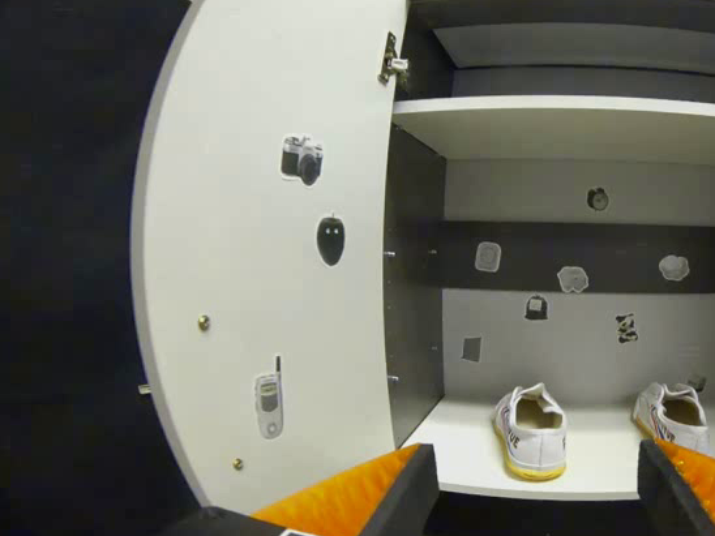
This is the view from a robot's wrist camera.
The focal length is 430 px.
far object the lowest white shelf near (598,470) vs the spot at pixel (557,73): the spot at pixel (557,73)
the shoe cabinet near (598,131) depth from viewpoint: 0.390 m
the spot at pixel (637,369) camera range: 0.511 m
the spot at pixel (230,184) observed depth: 0.226 m
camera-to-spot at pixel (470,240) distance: 0.618 m
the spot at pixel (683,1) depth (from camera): 0.262 m
